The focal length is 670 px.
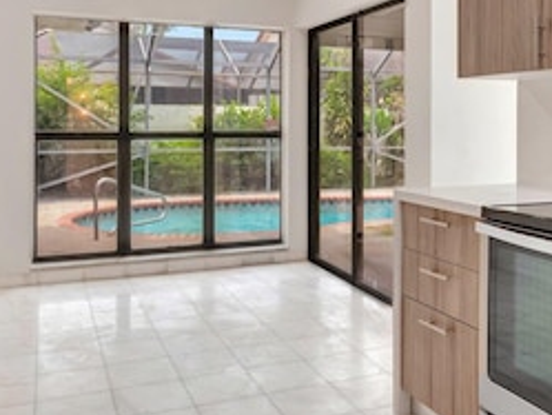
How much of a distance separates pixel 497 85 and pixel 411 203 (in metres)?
1.62

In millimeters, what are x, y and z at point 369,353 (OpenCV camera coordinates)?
(499, 750, 3580)

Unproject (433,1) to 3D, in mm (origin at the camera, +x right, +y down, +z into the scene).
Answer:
(892, -1167, 3619)

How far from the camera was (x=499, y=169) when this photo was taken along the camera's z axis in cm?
392

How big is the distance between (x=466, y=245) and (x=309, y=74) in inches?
139

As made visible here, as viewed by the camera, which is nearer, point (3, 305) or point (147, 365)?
point (147, 365)

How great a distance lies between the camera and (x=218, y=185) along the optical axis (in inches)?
223

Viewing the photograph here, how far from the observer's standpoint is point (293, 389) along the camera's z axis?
10.3ft

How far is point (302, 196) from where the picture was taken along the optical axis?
5693 mm

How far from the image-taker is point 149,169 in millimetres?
5502

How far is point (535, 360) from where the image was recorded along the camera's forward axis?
2.01m

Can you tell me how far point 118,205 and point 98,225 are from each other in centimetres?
24

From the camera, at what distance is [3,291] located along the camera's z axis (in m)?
5.05

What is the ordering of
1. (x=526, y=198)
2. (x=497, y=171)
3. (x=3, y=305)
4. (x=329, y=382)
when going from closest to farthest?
(x=526, y=198)
(x=329, y=382)
(x=497, y=171)
(x=3, y=305)

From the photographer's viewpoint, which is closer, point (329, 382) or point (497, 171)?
point (329, 382)

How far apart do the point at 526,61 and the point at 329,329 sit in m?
2.12

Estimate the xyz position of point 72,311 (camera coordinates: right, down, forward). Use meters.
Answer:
(-1.28, 0.64, 4.50)

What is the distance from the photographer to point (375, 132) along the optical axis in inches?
187

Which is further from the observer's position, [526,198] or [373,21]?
[373,21]

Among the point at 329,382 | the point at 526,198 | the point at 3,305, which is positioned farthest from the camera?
the point at 3,305

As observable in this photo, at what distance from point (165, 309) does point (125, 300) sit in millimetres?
394

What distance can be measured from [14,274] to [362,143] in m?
2.73

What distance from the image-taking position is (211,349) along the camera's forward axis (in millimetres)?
3698
